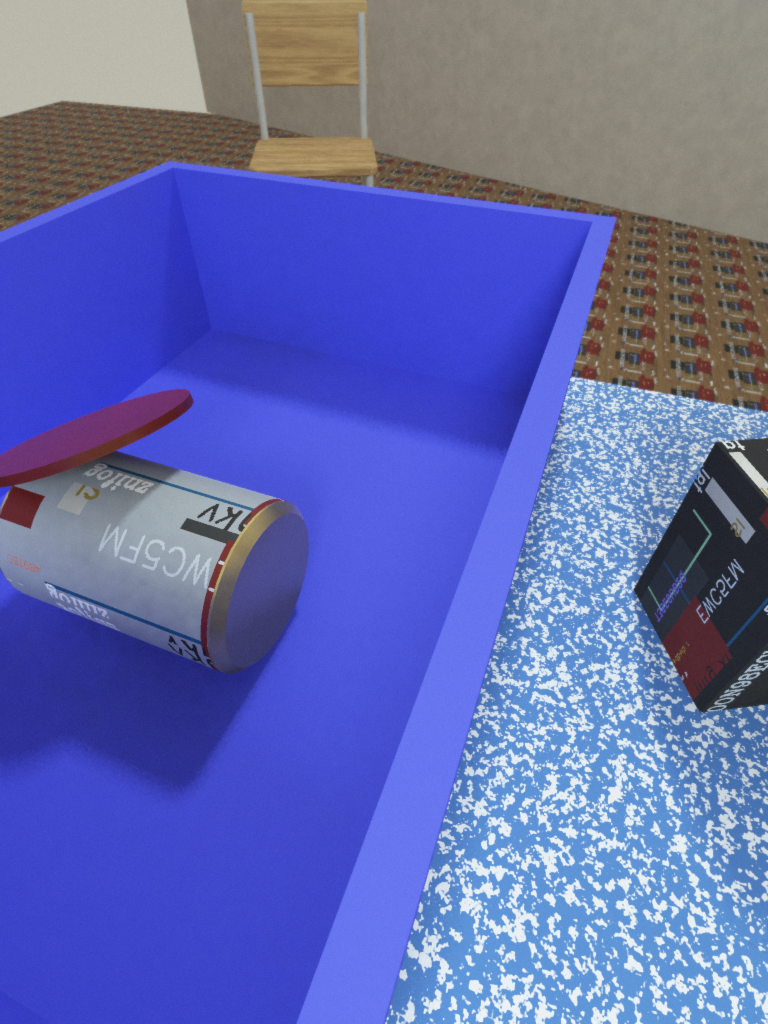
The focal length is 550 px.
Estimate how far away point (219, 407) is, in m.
0.380
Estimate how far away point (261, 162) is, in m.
1.892
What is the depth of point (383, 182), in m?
3.244
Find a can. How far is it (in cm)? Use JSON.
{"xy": [159, 556], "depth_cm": 20.1}
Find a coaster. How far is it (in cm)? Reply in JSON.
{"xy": [91, 436], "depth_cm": 21.3}
